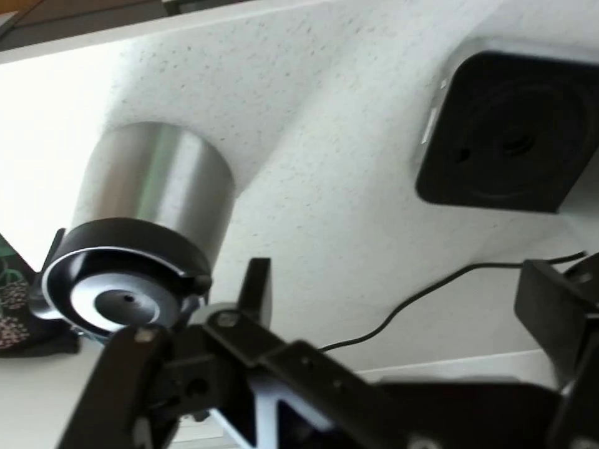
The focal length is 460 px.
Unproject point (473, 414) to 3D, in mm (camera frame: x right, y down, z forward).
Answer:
(33, 36, 86)

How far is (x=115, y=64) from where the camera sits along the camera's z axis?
0.422 m

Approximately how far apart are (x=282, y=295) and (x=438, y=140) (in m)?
0.327

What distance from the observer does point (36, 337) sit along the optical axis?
92.8 cm

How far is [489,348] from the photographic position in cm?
77.4

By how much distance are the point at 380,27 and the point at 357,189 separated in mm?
184

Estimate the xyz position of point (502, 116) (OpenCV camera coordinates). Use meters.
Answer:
(0.191, -0.101, 0.428)

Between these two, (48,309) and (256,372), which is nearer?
(256,372)

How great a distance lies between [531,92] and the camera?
0.412 m

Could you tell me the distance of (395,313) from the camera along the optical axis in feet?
2.279

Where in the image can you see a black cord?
(443, 282)

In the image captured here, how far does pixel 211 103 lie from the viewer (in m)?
0.451

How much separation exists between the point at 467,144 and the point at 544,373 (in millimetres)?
519

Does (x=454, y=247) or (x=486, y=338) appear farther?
(x=486, y=338)

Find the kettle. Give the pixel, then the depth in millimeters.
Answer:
[159, 181], 412 millimeters

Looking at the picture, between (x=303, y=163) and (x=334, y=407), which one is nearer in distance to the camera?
(x=334, y=407)

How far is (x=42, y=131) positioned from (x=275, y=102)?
0.787 ft

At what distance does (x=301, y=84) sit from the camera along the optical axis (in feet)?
1.433

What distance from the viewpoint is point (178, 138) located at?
1.503ft
